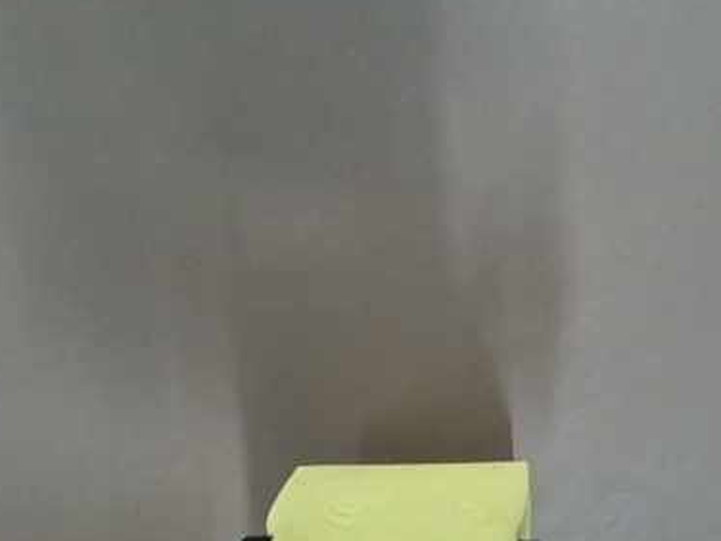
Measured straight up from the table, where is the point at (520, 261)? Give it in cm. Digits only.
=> 0.0
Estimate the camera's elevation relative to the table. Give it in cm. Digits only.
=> 19.8
